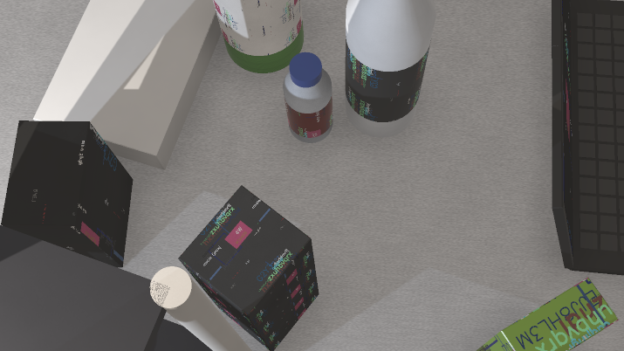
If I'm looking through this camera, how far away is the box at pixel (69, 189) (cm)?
65.4

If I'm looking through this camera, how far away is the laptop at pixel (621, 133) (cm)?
80.2

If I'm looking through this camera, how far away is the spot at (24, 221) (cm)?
64.6

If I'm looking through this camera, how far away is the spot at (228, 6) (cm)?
73.8

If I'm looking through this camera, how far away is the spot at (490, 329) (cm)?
75.3

